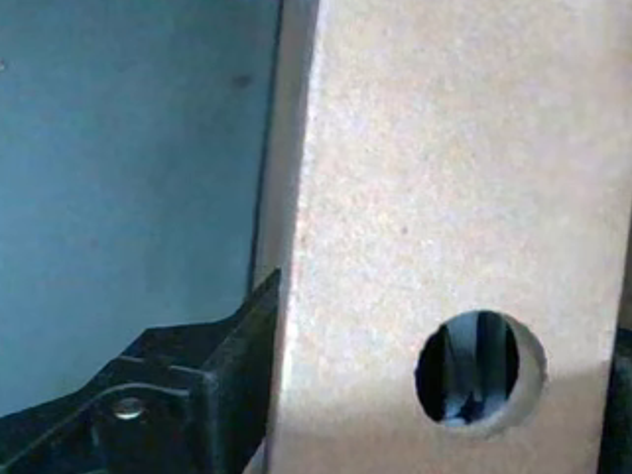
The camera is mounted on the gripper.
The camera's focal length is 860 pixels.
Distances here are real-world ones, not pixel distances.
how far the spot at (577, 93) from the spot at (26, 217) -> 207 mm.
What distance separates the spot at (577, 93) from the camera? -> 128 mm.
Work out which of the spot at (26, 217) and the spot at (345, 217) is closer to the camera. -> The spot at (345, 217).
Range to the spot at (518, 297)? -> 128 mm.
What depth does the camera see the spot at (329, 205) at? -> 125 mm.
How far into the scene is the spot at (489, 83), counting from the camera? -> 126 mm.
